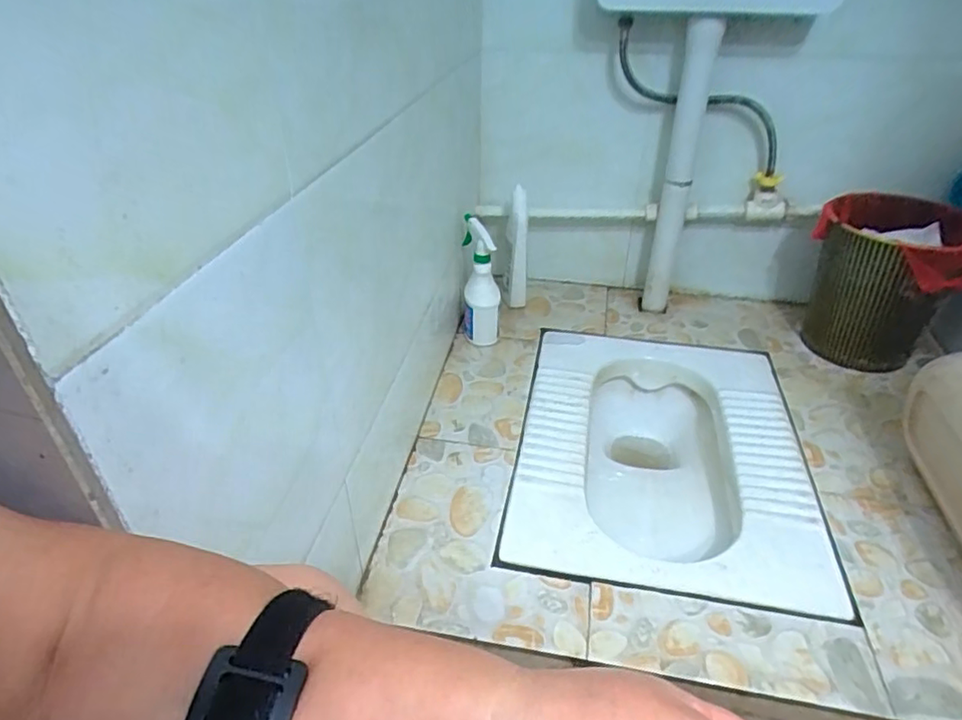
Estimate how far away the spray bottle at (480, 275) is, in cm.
107.6
